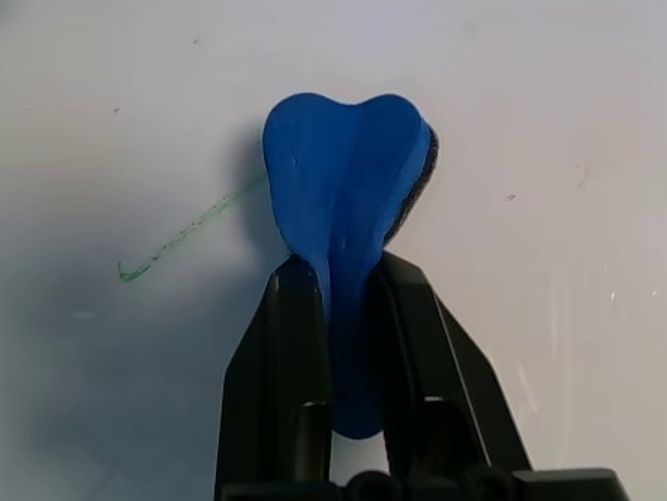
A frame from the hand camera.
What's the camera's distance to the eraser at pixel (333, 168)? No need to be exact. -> 13 centimetres
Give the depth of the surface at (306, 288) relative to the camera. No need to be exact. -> 11 centimetres
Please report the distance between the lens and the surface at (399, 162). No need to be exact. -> 13 centimetres
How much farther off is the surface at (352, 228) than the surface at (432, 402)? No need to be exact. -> 4 centimetres
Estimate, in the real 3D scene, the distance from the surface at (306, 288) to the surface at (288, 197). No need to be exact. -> 3 centimetres
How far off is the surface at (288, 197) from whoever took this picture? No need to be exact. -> 13 centimetres
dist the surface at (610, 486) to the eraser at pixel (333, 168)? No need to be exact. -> 9 centimetres
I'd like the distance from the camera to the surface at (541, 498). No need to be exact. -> 7 centimetres
